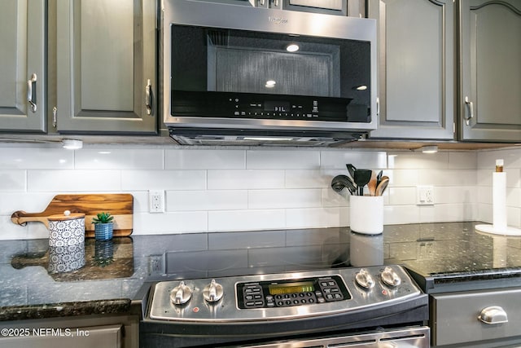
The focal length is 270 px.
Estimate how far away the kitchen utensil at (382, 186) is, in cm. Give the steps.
Edge pixels: (387, 176), (376, 196)
Actual span ~ 11.1 cm
Span in pixels = sqrt((387 - 376)**2 + (196 - 176)**2) = 23 px
Distance from the camera = focal length * actual span / span in pixels = 270 * 11.1 / 23 = 130.3 cm
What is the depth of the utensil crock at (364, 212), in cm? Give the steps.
Edge pixels: (366, 195), (366, 234)
Actual span ~ 19.1 cm
Span in pixels = 234 - 195 = 39 px
Distance from the camera = focal length * actual span / span in pixels = 270 * 19.1 / 39 = 132.2 cm
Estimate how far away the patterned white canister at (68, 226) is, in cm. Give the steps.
Edge pixels: (47, 228), (85, 228)
Actual span ~ 15.4 cm
Span in pixels = 85 - 47 = 38 px
Distance from the camera = focal length * actual span / span in pixels = 270 * 15.4 / 38 = 109.4 cm
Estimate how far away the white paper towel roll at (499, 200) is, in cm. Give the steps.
Edge pixels: (500, 171), (499, 229)
Actual span ~ 28.3 cm
Span in pixels = sqrt((500 - 499)**2 + (229 - 171)**2) = 58 px
Distance from the camera = focal length * actual span / span in pixels = 270 * 28.3 / 58 = 131.7 cm
